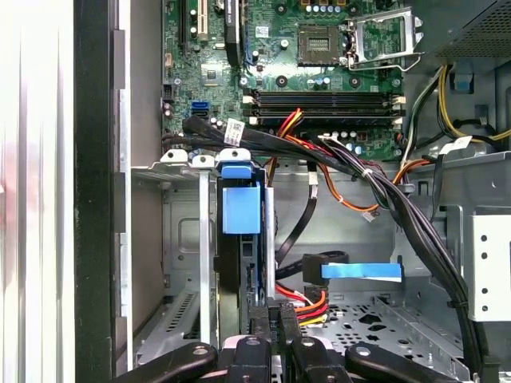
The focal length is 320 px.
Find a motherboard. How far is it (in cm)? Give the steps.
Position in the image: (249, 61)
Edges: (163, 80), (401, 80)
Apparent span = 401 − 163 = 238 px
Real span ≈ 24.2 cm
Distance = focal length × real span / apparent span = 320 × 24.2 / 238 = 32.5 cm
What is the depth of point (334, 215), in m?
0.339
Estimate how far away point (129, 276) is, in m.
0.167
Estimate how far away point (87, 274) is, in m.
0.160
